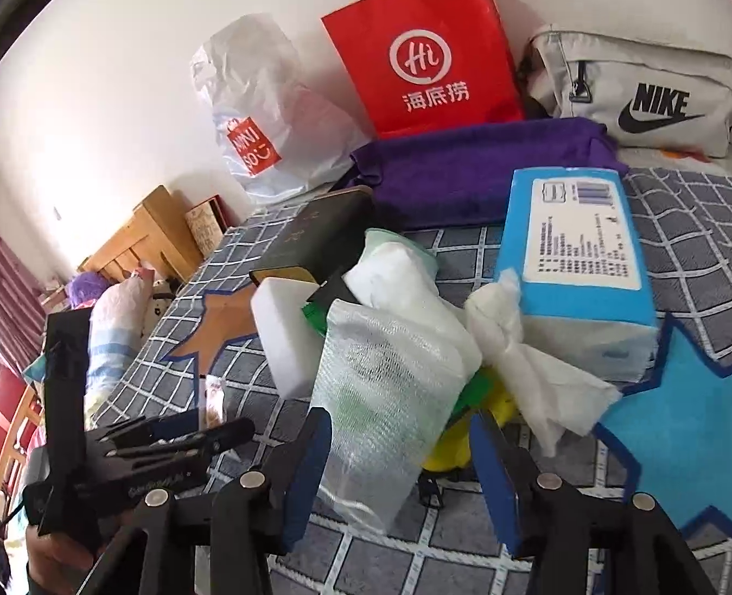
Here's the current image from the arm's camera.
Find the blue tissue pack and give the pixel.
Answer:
[577, 255]
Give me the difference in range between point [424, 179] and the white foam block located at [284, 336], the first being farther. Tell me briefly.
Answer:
Relative to the white foam block located at [284, 336], point [424, 179] is further back by 8.1 inches.
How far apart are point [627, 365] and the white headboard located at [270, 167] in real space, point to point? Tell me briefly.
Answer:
I can't answer that: there isn't a white headboard in the photo.
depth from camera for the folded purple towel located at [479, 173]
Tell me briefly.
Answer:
Looking through the camera, the folded purple towel located at [479, 173] is about 14.4 inches away.
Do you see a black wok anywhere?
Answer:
no
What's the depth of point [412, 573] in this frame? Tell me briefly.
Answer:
From the viewpoint of this photo, point [412, 573] is 4.8 inches away.
